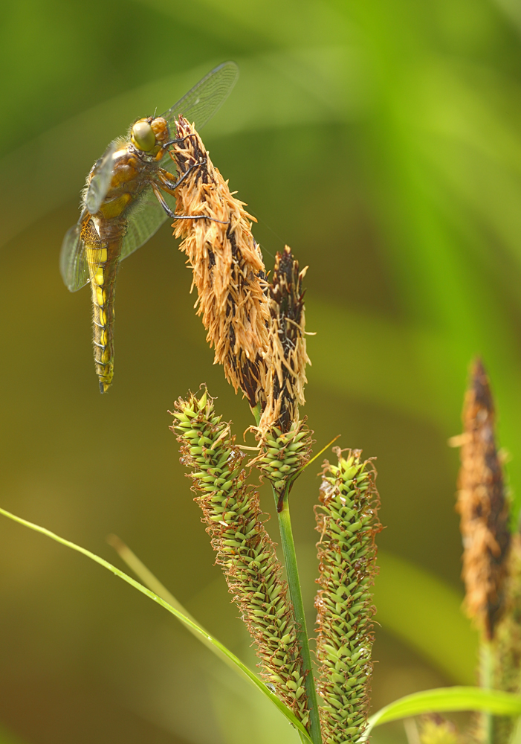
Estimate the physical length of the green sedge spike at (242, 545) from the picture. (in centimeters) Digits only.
4.6
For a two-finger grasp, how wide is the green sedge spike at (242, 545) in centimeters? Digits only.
0.7
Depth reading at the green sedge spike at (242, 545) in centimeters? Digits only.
10.7
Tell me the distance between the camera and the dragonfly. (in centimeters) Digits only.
14.7
